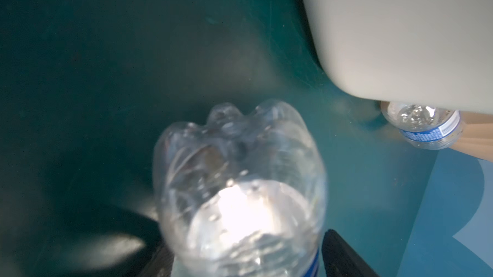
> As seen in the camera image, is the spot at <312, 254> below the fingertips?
Yes
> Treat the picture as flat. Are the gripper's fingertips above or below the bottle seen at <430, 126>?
Below
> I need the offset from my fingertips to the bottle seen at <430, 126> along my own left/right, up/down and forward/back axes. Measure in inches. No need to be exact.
Right by 8 inches, up by 0 inches, forward by 4 inches
